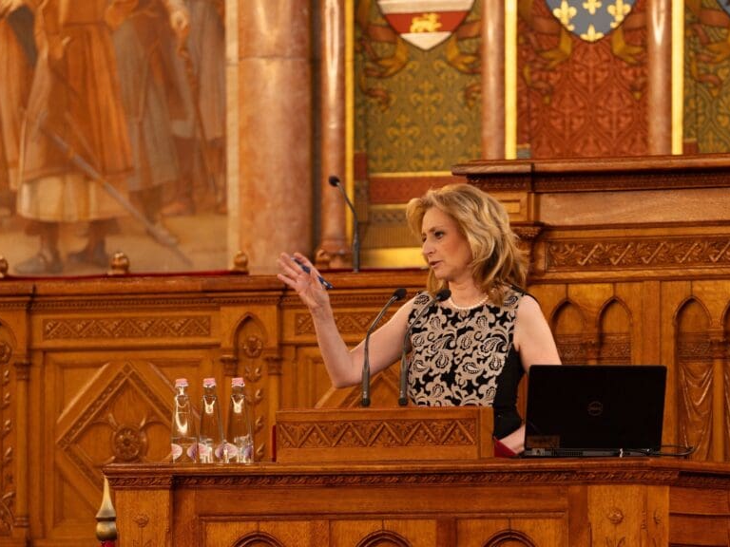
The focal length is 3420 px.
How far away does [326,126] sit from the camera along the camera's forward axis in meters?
22.1

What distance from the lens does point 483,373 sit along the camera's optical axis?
9.84 m

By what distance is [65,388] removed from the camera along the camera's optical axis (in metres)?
14.3

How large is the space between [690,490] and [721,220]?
289 centimetres

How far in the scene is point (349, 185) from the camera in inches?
874

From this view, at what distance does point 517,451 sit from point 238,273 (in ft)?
19.3

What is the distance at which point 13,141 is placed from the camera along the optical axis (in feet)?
75.1

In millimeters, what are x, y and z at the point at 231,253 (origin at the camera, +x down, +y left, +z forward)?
(-133, 869, 22262)

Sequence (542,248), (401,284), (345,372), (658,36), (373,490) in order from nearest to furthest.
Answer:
(373,490) → (345,372) → (542,248) → (401,284) → (658,36)

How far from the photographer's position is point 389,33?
22.7m

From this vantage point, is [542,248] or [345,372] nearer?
[345,372]

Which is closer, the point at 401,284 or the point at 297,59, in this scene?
the point at 401,284

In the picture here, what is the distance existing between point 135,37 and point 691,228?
37.6ft

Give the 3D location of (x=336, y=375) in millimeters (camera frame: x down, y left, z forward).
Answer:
(300, 85, 10051)

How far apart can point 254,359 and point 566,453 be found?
569cm

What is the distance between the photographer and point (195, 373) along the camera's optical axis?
14264 mm

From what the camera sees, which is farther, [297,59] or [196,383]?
[297,59]

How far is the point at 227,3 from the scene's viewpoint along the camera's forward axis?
2238cm

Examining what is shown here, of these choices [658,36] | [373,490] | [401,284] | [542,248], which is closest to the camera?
[373,490]

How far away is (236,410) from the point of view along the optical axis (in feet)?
37.0

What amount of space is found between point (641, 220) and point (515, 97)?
1035 cm

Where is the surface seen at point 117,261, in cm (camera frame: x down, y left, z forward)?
(-6, 117, 1620)

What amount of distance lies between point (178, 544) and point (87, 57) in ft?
48.0
